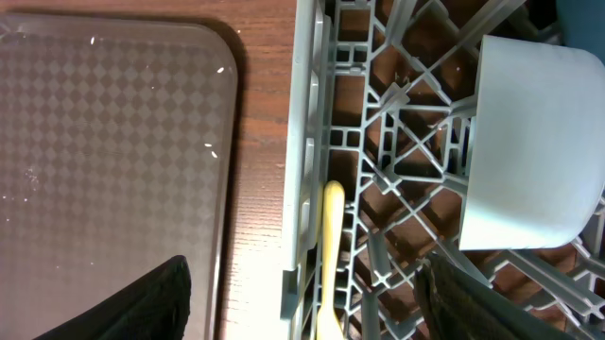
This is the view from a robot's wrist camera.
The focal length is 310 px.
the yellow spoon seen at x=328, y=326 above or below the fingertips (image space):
below
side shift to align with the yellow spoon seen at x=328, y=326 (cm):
right: 2.4
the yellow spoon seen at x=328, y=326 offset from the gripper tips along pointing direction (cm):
10.9
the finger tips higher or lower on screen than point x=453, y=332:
higher
